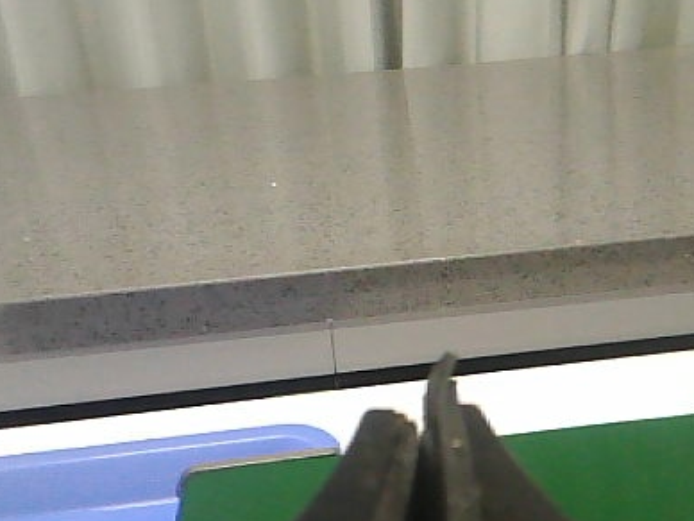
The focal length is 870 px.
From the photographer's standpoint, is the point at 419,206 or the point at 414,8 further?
the point at 414,8

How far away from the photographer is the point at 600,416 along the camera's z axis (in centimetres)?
56.9

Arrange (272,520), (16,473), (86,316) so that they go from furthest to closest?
(86,316)
(16,473)
(272,520)

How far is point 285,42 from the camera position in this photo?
118.9 centimetres

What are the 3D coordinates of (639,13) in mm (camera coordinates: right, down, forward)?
(398, -336, 1171)

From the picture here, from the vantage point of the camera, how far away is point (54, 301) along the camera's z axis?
0.594 metres

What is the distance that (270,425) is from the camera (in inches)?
21.60

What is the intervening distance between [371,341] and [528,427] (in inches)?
5.03

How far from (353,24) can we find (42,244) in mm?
613

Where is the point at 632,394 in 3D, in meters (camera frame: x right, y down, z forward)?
(0.195, 0.092, 0.588)

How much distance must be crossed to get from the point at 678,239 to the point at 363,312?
0.739 feet

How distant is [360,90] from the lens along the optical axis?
3.622 ft

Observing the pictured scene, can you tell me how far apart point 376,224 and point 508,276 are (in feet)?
0.380

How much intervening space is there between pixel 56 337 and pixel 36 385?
0.150ft

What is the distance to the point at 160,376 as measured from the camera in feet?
2.066

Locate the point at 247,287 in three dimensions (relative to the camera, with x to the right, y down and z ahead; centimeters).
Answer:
(-6.6, 1.8, 59.7)

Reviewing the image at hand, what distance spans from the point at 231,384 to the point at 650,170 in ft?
1.259

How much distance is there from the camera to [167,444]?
535 mm

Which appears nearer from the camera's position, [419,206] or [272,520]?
[272,520]

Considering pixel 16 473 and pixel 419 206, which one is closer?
pixel 16 473

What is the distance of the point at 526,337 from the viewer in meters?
0.630

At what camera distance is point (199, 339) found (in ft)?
2.018

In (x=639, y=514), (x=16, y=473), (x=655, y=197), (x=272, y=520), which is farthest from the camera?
(x=655, y=197)
